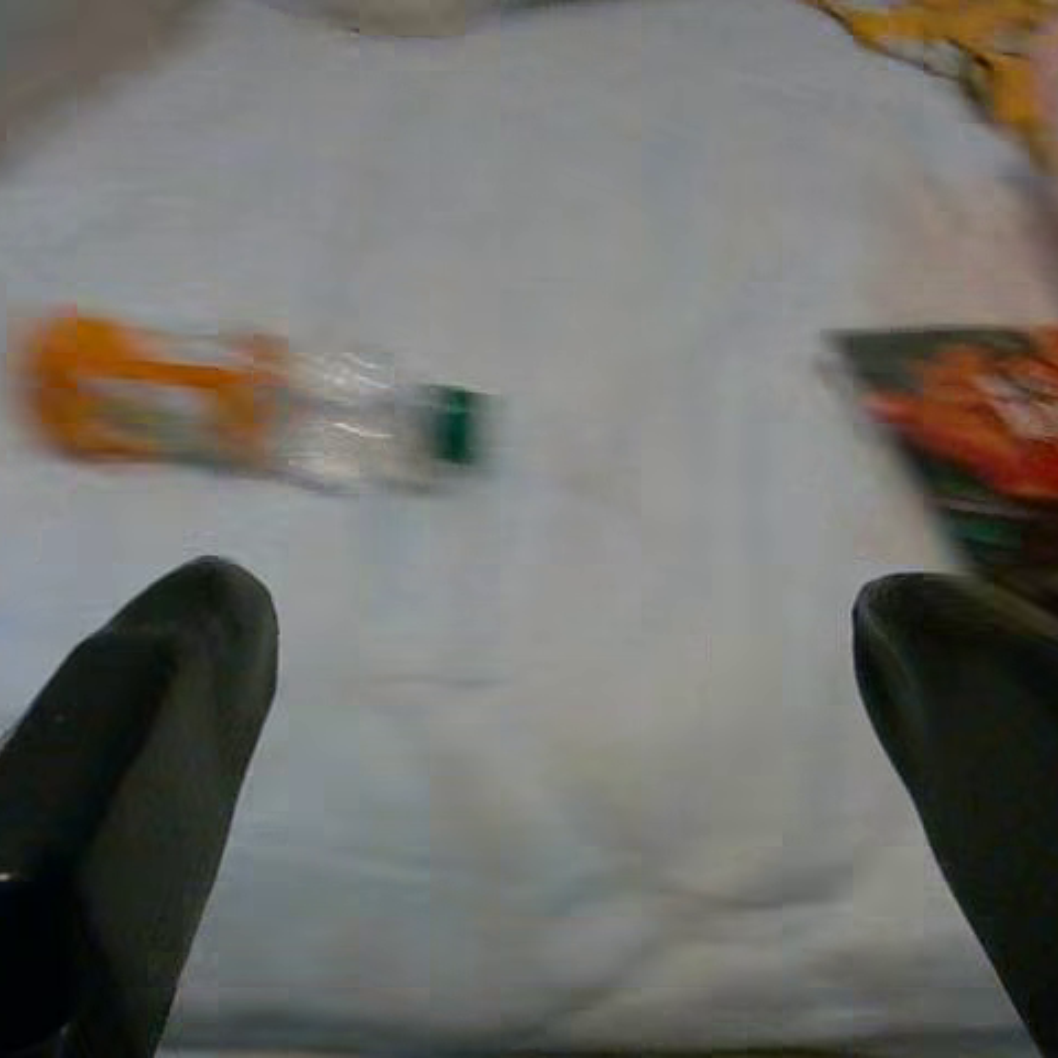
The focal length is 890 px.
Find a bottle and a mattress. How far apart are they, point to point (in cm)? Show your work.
Bottle: at (258, 402), depth: about 38.0 cm
Mattress: at (571, 799), depth: about 28.0 cm
Offset across the image: about 18.6 cm
Depth offset = 38.0 - 28.0 = 10.0 cm
Straight-line distance = sqrt(offset across the image^2 + depth offset^2) = sqrt(18.6^2 + 10.0^2) = 21.1 cm
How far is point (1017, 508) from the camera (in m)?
0.345
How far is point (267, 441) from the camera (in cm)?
38.8
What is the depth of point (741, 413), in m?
0.416
